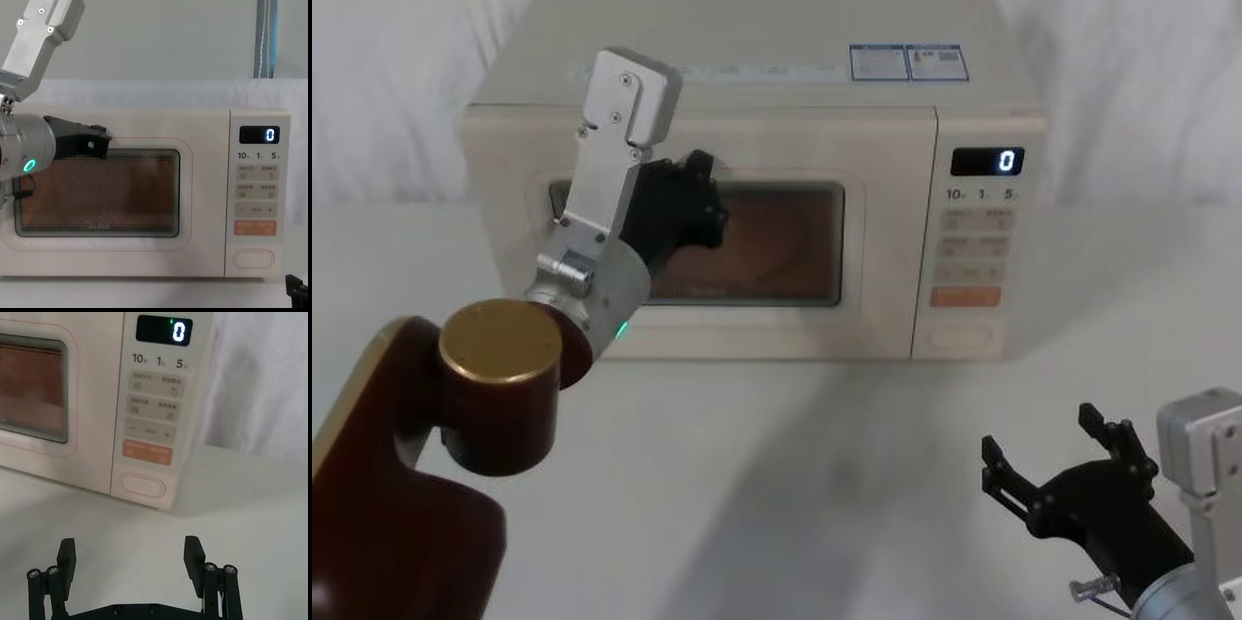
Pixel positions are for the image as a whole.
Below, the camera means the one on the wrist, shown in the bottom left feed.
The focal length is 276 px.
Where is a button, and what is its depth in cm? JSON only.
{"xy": [143, 486], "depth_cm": 34.1}
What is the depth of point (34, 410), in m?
0.355
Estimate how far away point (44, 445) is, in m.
0.367
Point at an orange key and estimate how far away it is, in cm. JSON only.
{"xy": [147, 453], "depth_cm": 32.0}
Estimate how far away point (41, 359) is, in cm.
31.8
